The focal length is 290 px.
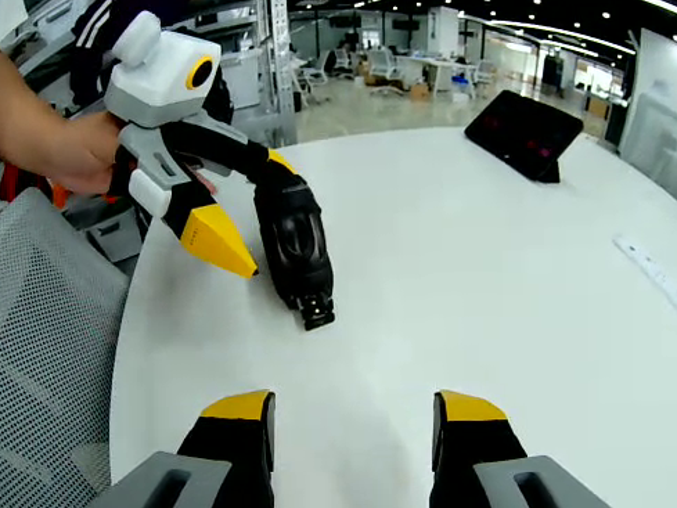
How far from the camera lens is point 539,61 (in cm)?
366.4

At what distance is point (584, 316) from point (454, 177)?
0.258 metres

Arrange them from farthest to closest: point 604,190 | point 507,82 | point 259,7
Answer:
1. point 507,82
2. point 259,7
3. point 604,190

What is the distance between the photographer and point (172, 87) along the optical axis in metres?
0.143

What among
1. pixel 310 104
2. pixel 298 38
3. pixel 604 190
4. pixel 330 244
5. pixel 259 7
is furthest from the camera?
pixel 298 38

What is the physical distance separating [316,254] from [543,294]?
0.667ft

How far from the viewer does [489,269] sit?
0.245 metres

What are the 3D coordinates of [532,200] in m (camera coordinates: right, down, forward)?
(0.265, -0.073, 0.334)

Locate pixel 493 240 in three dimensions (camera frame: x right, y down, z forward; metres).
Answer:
(0.161, -0.014, 0.275)

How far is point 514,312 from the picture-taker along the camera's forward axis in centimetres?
20.6

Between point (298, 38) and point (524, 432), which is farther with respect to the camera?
point (298, 38)

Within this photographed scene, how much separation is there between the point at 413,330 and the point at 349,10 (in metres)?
6.038

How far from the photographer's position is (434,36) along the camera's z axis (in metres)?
4.106

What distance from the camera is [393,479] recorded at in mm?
127

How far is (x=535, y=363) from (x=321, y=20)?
19.536ft

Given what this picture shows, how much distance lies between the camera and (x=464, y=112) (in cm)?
313.9

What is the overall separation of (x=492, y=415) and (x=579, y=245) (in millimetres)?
302

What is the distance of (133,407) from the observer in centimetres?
15.6

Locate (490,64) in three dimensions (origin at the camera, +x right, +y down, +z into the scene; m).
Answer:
(2.696, -3.420, 3.929)

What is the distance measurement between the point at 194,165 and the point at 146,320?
0.478ft

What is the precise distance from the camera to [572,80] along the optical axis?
3.381 meters

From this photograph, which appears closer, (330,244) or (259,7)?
(330,244)

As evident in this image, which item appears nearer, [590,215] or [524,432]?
[524,432]
